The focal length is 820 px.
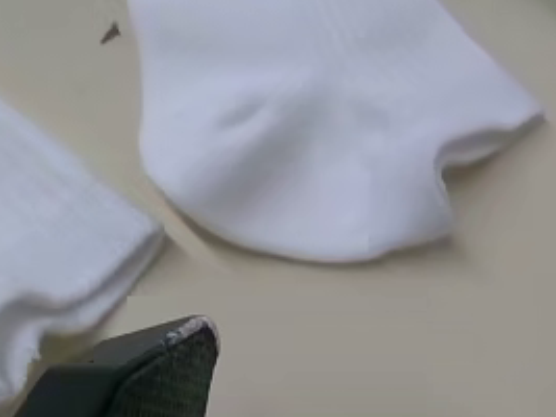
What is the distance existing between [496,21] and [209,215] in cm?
10.3

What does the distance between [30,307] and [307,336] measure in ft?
0.189

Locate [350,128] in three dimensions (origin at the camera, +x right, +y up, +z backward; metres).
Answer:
(0.019, 0.020, -0.210)

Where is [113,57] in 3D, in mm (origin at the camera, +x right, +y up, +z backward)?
(-41, 38, -219)

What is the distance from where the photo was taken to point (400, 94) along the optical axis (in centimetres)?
21.6

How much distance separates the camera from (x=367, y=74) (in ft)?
0.718

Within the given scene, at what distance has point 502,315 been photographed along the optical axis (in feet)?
0.618

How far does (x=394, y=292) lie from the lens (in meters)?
0.190

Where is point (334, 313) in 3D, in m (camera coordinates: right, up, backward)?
(0.013, -0.024, -0.187)

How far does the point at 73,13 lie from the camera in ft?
0.738

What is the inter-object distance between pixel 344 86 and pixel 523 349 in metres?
0.083

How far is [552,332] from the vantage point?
0.187 m

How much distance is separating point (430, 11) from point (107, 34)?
8.7cm

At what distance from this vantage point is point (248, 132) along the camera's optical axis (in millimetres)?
208

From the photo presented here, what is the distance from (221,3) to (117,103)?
41 millimetres

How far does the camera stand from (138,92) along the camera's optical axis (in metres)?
0.214

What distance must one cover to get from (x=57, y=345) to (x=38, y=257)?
0.068 ft

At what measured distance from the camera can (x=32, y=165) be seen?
0.201 meters
